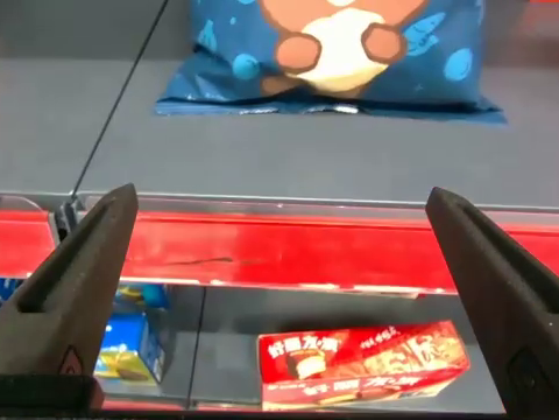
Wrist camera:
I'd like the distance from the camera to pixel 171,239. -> Approx. 0.197 m.
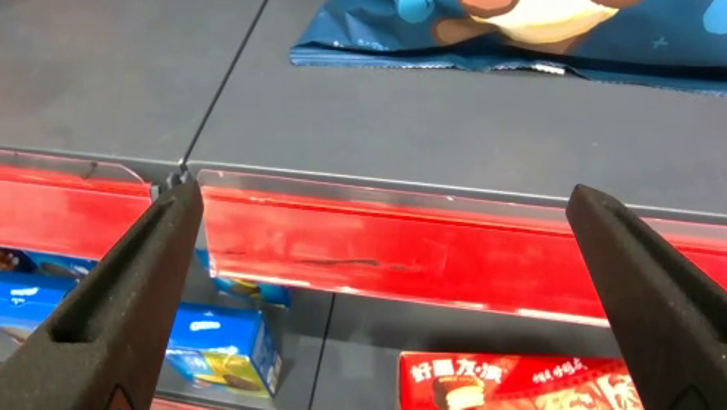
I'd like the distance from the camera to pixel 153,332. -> Approx. 0.090 m.
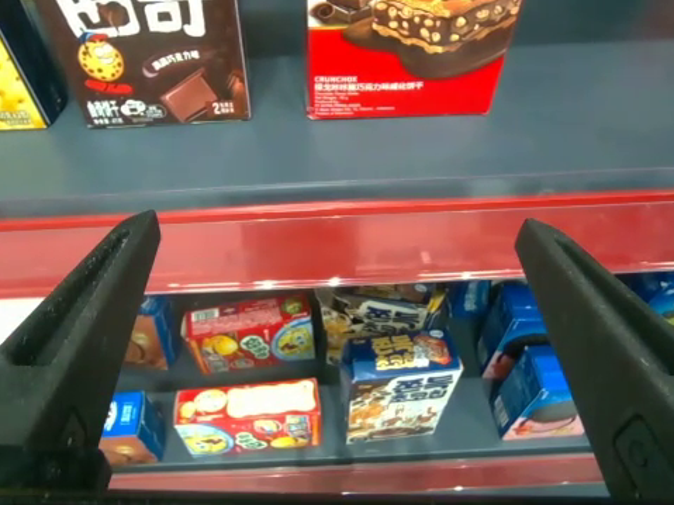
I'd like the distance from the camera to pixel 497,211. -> Approx. 0.226 m.
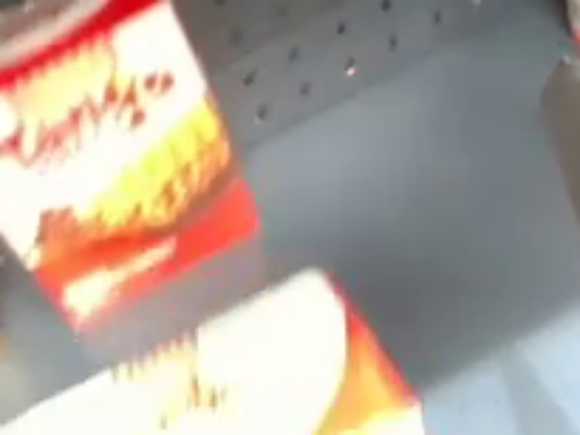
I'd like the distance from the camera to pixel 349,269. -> Approx. 0.412 m.
